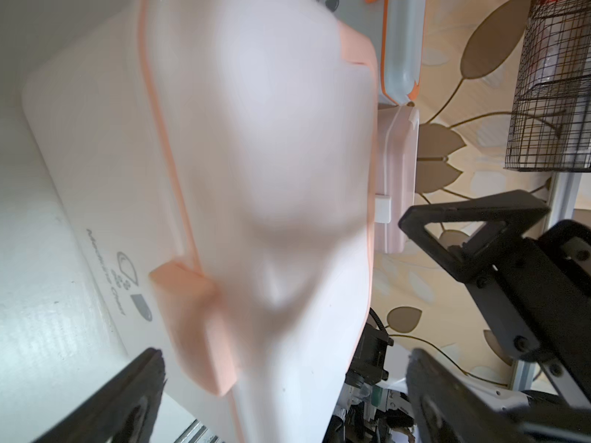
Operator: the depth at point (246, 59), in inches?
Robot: 2.5 in
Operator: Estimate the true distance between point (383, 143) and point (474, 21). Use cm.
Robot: 38.9 cm
